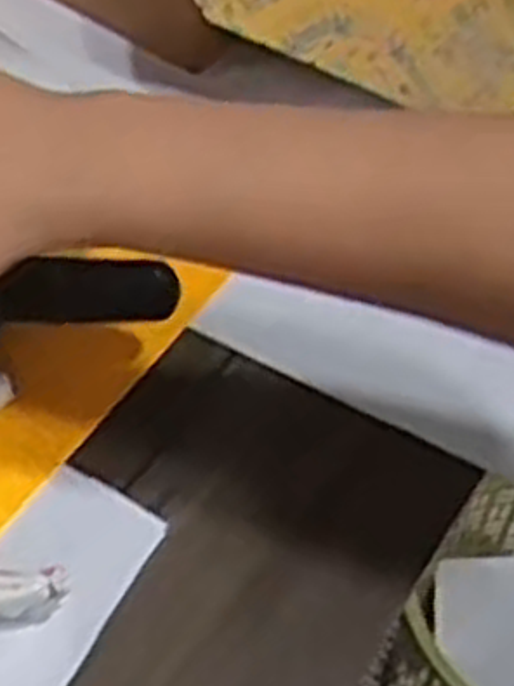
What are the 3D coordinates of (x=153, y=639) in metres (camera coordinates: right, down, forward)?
(-0.038, 0.108, 0.469)

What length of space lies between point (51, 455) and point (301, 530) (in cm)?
10.9

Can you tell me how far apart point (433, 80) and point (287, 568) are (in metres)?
0.270

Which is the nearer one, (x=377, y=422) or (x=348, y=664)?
(x=348, y=664)

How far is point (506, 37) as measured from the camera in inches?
25.89

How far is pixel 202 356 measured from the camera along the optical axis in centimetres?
55.3

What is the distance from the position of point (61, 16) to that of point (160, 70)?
0.075 m

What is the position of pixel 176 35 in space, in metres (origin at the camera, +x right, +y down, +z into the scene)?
(-0.044, -0.170, 0.682)

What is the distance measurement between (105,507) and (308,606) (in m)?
0.086

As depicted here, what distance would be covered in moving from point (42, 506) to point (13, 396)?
50 millimetres

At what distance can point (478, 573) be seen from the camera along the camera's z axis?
119.9cm

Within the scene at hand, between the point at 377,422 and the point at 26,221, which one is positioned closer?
the point at 26,221

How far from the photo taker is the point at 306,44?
0.591 meters

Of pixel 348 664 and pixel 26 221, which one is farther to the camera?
pixel 348 664

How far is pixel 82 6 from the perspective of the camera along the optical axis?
2.311ft

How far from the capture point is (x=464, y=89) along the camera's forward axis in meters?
0.635

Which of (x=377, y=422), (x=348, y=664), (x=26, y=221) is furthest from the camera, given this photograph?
(x=377, y=422)

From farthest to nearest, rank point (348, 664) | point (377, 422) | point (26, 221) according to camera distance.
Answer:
point (377, 422), point (348, 664), point (26, 221)

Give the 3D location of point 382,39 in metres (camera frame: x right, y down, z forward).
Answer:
(0.062, -0.150, 0.615)

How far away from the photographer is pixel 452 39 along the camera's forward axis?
0.640 metres

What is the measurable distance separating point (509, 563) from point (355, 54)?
2.271 ft

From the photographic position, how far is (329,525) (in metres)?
0.536

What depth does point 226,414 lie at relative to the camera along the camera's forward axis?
544 mm
